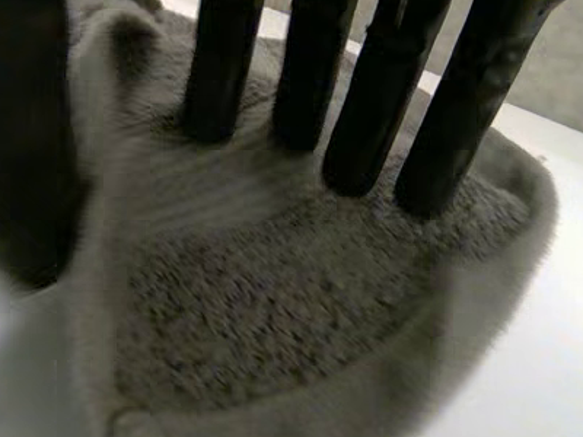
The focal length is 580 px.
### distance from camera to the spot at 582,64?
52.7 centimeters

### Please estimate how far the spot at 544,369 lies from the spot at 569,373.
0.9 centimeters

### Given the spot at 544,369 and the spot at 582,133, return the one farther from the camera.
The spot at 582,133

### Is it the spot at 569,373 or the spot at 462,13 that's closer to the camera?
The spot at 569,373

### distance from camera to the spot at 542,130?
49.9 centimeters

